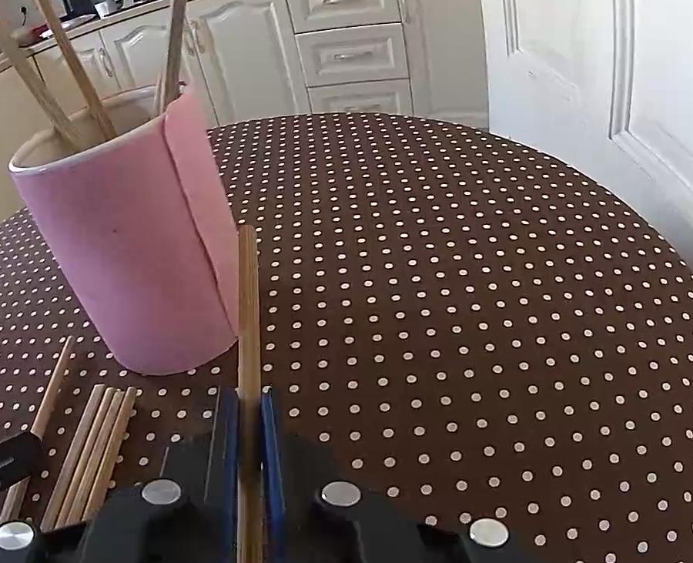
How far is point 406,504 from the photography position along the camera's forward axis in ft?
0.49

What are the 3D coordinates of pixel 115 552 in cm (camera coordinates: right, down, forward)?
(-3.2, 4.1, 5.6)

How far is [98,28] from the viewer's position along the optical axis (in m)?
1.54

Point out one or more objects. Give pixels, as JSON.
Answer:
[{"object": "white door", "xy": [670, 11]}]

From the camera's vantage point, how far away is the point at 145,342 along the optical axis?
0.19 meters

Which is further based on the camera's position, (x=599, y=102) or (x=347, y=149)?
(x=599, y=102)

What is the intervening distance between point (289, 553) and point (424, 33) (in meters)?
1.74

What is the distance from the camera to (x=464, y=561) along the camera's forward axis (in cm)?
6.5

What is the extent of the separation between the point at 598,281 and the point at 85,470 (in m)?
0.25

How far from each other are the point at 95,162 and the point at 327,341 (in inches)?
4.82

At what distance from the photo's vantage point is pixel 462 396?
18.1 centimetres

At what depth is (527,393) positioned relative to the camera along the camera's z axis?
17.8 cm

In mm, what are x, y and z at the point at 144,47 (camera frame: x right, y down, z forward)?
(-757, -941, 1605)

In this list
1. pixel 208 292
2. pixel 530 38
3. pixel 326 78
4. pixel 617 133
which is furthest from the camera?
pixel 326 78

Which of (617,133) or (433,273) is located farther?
(617,133)

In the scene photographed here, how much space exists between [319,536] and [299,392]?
120mm

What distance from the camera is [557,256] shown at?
0.23 metres

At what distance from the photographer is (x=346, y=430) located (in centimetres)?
17.5
